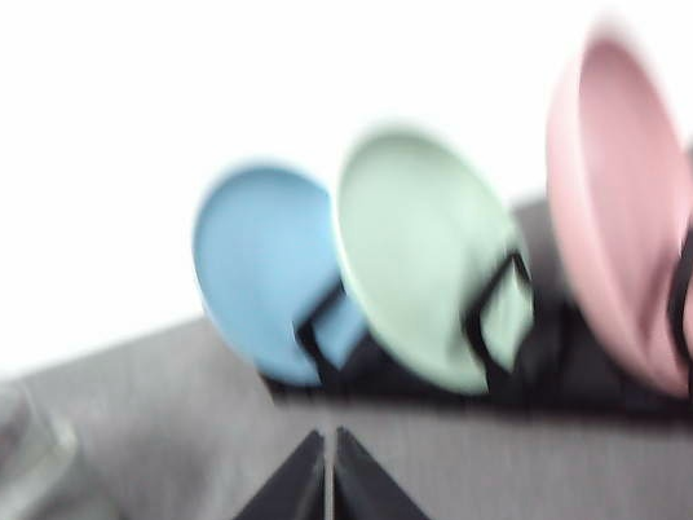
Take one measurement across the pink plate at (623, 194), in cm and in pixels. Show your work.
Actual span ≈ 18.9 cm
Edges: (618, 42), (631, 372)
Apparent span = √((631 - 618)² + (372 - 42)²) = 330 px
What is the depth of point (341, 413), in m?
0.492
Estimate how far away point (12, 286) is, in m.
0.924
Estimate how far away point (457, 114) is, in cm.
68.0
